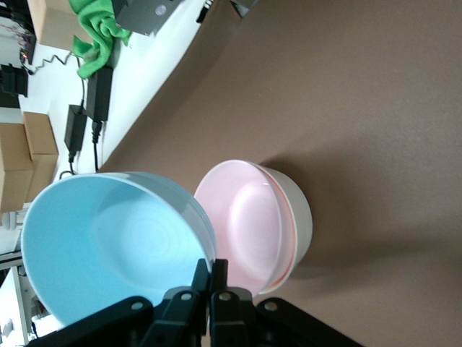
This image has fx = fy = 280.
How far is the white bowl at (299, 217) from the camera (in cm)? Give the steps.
Real size ≈ 10.9 cm
Opposite edges: (235, 160), (284, 282)
Size in pixels = √((284 − 235)² + (282 − 160)²) = 131 px
Depth = focal length × real size ÷ size in pixels = 280 × 10.9 ÷ 131 = 23.3 cm
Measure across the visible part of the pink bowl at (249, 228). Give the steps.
Real size ≈ 11.0 cm
Opposite edges: (235, 160), (284, 283)
Size in pixels = √((284 − 235)² + (283 − 160)²) = 132 px
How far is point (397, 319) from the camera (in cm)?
20.4
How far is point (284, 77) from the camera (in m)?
0.265
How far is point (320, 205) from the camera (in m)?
0.245
